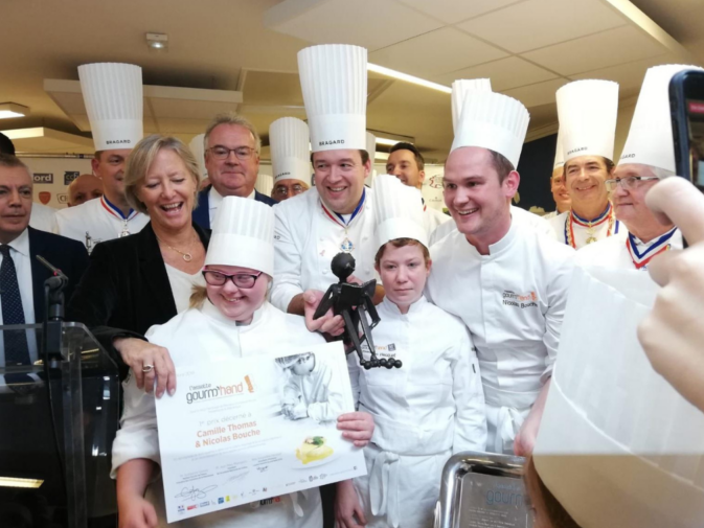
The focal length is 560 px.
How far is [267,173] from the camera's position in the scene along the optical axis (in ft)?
24.5

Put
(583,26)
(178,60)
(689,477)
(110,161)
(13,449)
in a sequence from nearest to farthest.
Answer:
(689,477) < (13,449) < (110,161) < (583,26) < (178,60)

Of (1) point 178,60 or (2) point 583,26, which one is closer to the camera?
(2) point 583,26

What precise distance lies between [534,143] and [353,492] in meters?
5.86

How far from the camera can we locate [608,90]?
2805 mm

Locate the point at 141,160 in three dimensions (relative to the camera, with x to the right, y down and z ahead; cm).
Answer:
(-64, -32, 170)

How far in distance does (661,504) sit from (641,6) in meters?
4.13

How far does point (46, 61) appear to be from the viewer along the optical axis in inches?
193

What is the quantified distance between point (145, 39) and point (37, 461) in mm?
4258

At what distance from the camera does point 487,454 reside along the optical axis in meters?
1.20

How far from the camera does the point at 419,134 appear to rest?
25.2ft

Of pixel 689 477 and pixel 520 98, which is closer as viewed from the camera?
pixel 689 477

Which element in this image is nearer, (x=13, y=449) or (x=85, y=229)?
(x=13, y=449)

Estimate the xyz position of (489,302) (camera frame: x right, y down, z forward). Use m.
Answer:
(0.42, 0.12, 1.72)

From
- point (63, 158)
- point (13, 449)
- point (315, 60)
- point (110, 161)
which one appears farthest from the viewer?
point (63, 158)

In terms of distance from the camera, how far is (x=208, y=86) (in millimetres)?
5755

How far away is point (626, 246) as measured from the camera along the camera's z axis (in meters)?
1.79

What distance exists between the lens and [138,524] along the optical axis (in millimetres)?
1188

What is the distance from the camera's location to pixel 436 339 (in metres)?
1.68

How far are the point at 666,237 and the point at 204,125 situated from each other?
17.7 feet

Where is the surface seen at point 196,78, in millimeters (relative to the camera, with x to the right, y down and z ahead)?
(-1549, -1841, 5541)

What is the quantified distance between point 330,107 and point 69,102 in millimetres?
4098

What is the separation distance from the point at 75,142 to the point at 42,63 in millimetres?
2782
